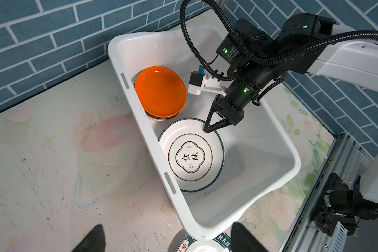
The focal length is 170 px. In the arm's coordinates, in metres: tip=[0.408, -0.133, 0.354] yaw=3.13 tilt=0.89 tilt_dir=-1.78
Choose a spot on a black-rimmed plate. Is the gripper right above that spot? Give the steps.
Black-rimmed plate: at (190, 155)
Spot straight below the gripper: (129, 216)
Gap right in the picture: about 0.156 m
Gap up in the picture: about 0.142 m
Picture right, in the arm's axes = (cos(yaw), sin(yaw)) = (cos(3.13), sin(3.13)) = (-1.000, 0.012)
Picture up, in the arm's axes = (-sin(yaw), cos(yaw)) = (-0.012, -1.000)
Move = gap right * picture right + gap up * picture up = 0.156 * (-1.000, 0.012) + 0.142 * (-0.012, -1.000) = (-0.158, -0.140) m
Target = tip + move = (0.408, -0.133) + (-0.158, -0.140) = (0.250, -0.273) m
Length of the move = sqrt((-0.158)^2 + (-0.140)^2) = 0.211 m
Lined up (within 0.02 m)? 0.211 >= 0.02, so no
